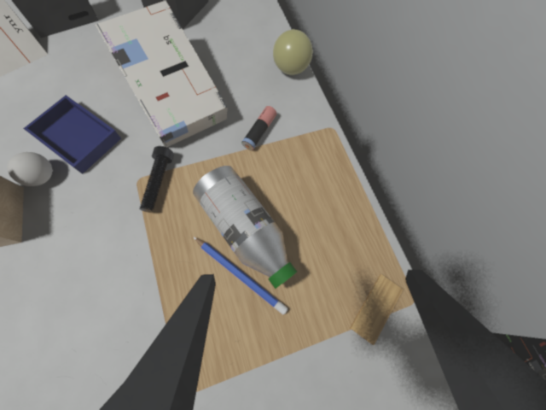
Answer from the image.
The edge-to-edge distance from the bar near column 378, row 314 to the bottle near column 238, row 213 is 8.5 centimetres.
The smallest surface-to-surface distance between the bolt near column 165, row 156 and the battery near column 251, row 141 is 8.7 centimetres.
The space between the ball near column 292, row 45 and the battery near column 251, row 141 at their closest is 6.3 centimetres.
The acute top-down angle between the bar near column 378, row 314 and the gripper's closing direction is 53°.
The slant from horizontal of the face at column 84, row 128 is 0°.
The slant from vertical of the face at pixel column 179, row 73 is 77°.
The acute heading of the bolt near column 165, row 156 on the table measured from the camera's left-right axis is 82°.
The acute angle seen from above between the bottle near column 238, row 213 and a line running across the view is 53°.
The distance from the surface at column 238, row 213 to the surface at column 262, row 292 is 9.3 centimetres.
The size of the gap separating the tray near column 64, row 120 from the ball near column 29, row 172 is 1.1 centimetres.
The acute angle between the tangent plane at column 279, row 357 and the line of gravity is 84°.
